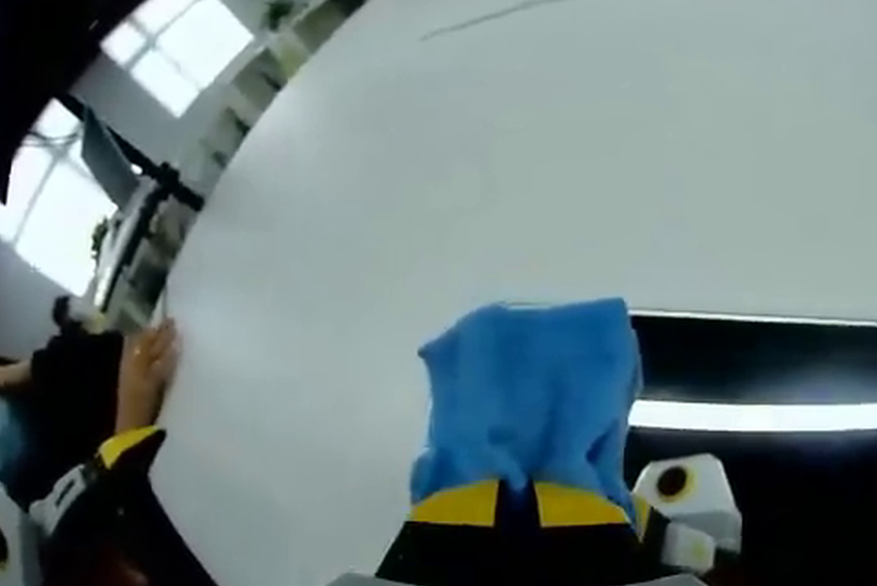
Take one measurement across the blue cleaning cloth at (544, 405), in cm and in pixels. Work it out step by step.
Physical span ≈ 6.2 cm
Edges: (432, 401), (629, 409)
Span in the image = sqrt((629 - 432)^2 + (409 - 401)^2) = 197 px
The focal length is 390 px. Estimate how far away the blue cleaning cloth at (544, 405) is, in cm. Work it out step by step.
Depth = focal length * physical span / span in the image = 390 * 6.2 / 197 = 12.3 cm
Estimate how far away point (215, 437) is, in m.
0.244
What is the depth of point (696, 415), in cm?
11.9
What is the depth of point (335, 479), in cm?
17.7
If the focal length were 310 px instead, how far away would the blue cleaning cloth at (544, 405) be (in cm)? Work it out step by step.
Depth = focal length * physical span / span in the image = 310 * 6.2 / 197 = 9.8 cm
